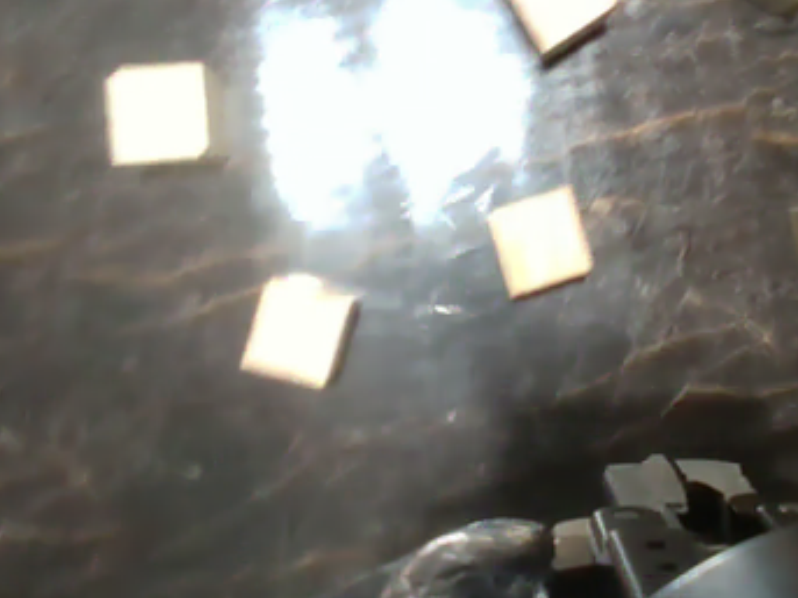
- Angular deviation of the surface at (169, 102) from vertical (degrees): 89 degrees
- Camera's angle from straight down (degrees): 4 degrees
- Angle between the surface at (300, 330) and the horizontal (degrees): 2 degrees
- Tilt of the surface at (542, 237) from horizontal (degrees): 4 degrees
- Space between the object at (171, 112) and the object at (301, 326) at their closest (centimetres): 4.8 cm
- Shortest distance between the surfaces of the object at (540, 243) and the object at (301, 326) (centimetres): 5.1 cm
